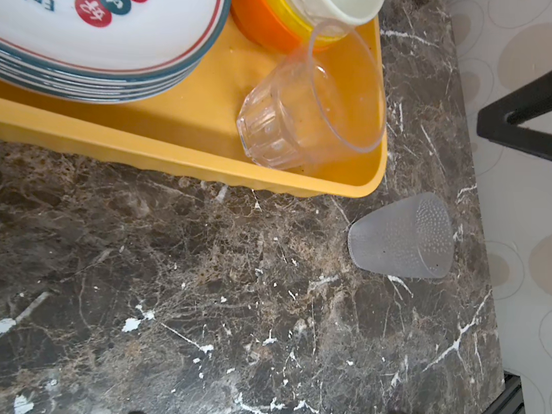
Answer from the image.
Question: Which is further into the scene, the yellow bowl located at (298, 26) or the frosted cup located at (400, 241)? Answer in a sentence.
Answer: The farther one is the frosted cup.

